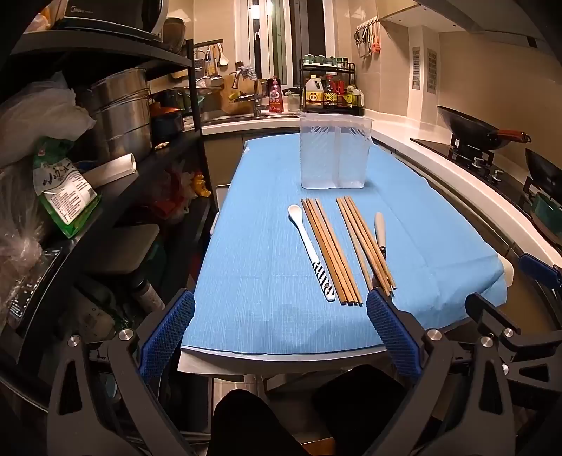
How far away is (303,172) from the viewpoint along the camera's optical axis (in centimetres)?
43.5

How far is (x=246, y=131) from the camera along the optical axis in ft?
3.324

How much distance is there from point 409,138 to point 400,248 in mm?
693

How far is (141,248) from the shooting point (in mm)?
549

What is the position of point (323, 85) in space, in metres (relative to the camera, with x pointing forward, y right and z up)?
(1.254, 0.291, 1.004)

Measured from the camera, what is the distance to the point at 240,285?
0.248m

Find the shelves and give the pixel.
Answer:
[105,52]

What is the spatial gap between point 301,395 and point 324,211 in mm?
773

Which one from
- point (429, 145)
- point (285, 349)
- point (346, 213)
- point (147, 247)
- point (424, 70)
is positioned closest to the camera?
point (285, 349)

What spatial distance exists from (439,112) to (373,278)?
30.54 inches

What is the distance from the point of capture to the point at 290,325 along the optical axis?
0.205m

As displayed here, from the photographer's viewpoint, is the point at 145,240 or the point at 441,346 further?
the point at 145,240

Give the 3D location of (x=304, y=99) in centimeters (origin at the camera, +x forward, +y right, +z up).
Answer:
(128.2, 15.7, 88.3)

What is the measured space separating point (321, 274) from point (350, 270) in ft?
0.124

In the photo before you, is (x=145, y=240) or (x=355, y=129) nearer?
(x=355, y=129)

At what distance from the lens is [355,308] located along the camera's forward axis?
21.5cm

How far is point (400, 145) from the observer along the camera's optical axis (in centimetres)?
64.9

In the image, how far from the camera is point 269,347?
0.191 metres
